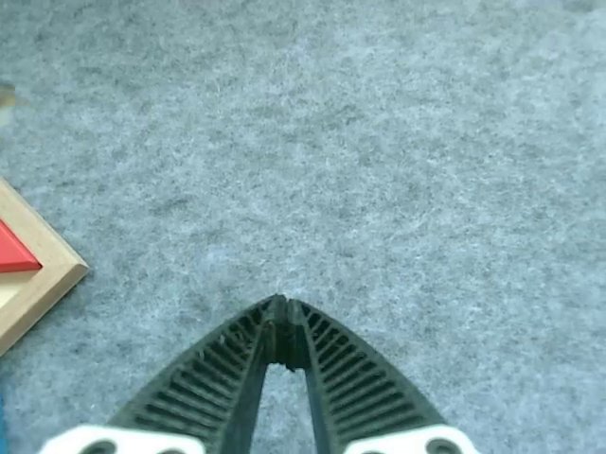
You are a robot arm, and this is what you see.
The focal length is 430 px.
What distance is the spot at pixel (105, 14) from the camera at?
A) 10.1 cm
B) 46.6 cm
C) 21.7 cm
C
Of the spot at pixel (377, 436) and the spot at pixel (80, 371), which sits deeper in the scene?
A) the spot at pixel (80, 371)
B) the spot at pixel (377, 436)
A
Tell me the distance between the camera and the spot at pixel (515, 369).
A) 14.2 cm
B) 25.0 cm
A
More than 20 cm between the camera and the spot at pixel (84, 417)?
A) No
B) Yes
A
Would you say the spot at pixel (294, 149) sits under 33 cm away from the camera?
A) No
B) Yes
B
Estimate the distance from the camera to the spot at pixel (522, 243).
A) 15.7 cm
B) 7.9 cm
A
